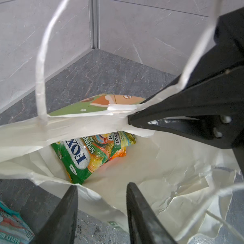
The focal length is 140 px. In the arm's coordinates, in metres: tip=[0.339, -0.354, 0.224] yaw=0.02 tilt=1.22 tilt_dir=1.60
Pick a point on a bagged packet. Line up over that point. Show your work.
Bagged packet: pixel (85, 156)
Going straight down, the gripper lands at: (104, 230)
Error right in the image ≈ -0.027 m
Error up in the image ≈ 0.077 m
Image right, in the arm's axes = (cos(yaw), sin(yaw)) = (cos(0.02), sin(0.02)) = (1.000, 0.020)
Image up, in the arm's axes = (-sin(yaw), cos(yaw)) = (-0.020, 1.000)
Move = error right · image right + error up · image up = -0.027 · (1.000, 0.020) + 0.077 · (-0.020, 1.000) = (-0.029, 0.076) m
New position = tip + move = (0.339, -0.354) + (-0.029, 0.076) = (0.310, -0.278) m
Distance to move = √((-0.029)² + 0.076²) = 0.081 m
Lined up before the move (within 0.02 m)? 0.081 ≥ 0.02, so no
